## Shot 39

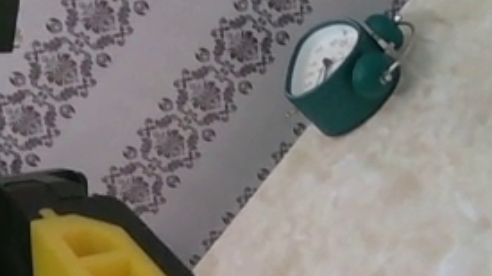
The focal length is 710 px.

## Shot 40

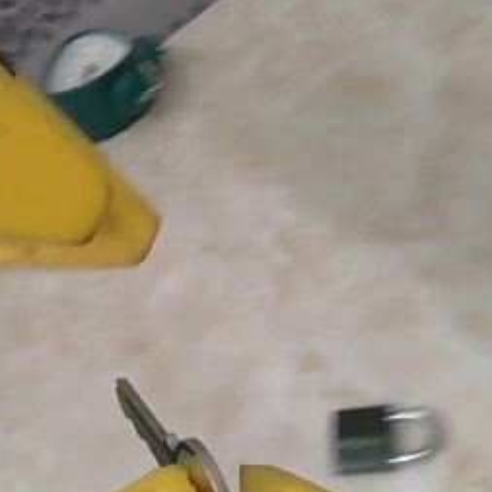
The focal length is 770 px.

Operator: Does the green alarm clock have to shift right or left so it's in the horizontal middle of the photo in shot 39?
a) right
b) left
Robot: b)
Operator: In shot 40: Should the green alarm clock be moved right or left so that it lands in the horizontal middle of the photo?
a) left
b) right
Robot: b)
